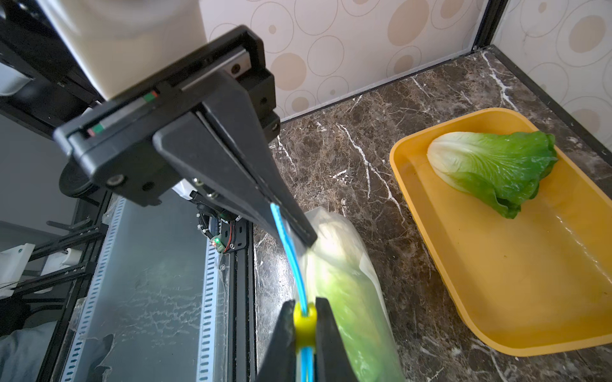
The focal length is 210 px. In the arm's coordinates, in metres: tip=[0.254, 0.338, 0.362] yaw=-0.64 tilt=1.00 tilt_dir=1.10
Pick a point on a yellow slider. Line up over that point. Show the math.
Yellow slider: at (305, 326)
Spot straight below the gripper: (306, 311)
Offset right in the image ≈ 0.004 m
Offset up in the image ≈ -0.005 m
Image right, in the arm's axes = (cos(yaw), sin(yaw)) = (cos(-0.64), sin(-0.64)) = (0.802, -0.597)
Image up, in the arm's axes = (-sin(yaw), cos(yaw)) = (0.597, 0.802)
Move = offset right × image right + offset up × image up = 0.004 × (0.802, -0.597) + (-0.005) × (0.597, 0.802) = (0.000, -0.006) m
Goal = tip + move = (0.254, 0.338) + (0.000, -0.006) = (0.254, 0.332) m
Length of the move = √(0.000² + (-0.006)²) = 0.006 m
Already lined up (within 0.02 m)? 0.006 < 0.02, so yes
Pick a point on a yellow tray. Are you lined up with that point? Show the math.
Yellow tray: at (530, 297)
Spot straight below the gripper: (306, 311)
Offset right in the image ≈ 0.271 m
Offset up in the image ≈ 0.028 m
Image right, in the arm's axes = (cos(yaw), sin(yaw)) = (cos(-0.64), sin(-0.64)) = (0.802, -0.597)
Image up, in the arm's axes = (-sin(yaw), cos(yaw)) = (0.597, 0.802)
Move = offset right × image right + offset up × image up = 0.271 × (0.802, -0.597) + 0.028 × (0.597, 0.802) = (0.234, -0.139) m
Goal = tip + move = (0.254, 0.338) + (0.234, -0.139) = (0.488, 0.199) m
Length of the move = √(0.234² + (-0.139)²) = 0.272 m
Lined up (within 0.02 m)? 0.272 ≥ 0.02, so no
